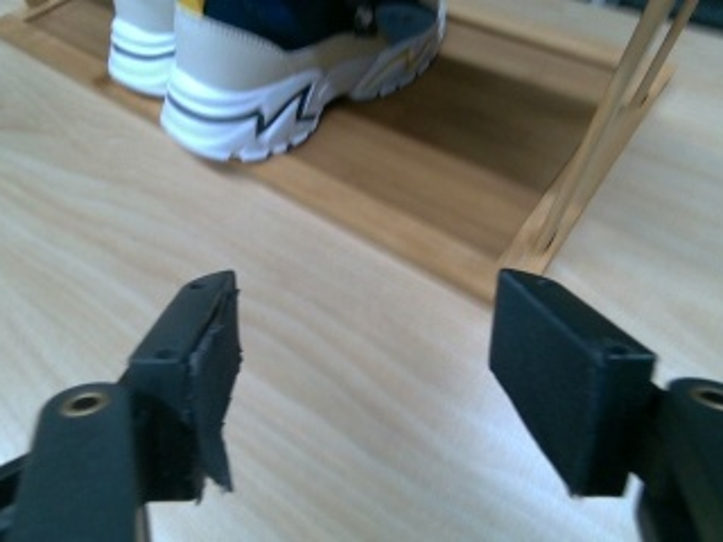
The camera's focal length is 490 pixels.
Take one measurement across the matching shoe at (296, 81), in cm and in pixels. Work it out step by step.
True size ≈ 18.5 cm
Edge pixels: (120, 81), (407, 81)
Apparent size = 407 − 120 = 287 px
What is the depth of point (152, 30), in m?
0.296
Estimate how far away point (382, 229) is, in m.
0.251
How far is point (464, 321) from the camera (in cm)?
22.8
